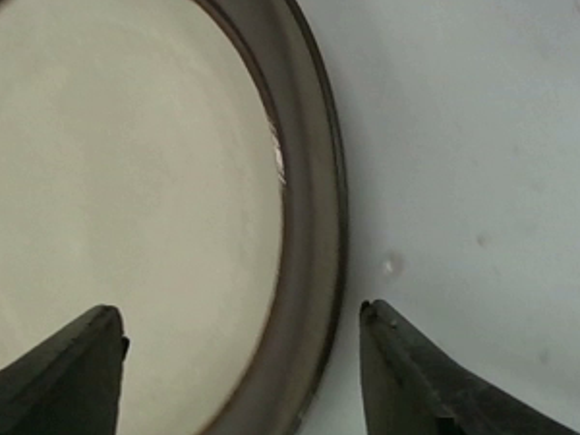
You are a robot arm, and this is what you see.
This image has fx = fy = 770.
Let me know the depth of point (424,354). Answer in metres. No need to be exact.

0.11 m

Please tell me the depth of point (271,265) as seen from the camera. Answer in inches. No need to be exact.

9 in

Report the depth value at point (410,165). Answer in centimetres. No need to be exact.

21 cm

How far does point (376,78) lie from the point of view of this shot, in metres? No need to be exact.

0.22 m

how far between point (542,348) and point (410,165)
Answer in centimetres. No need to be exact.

6 cm

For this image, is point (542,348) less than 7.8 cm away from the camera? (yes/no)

No

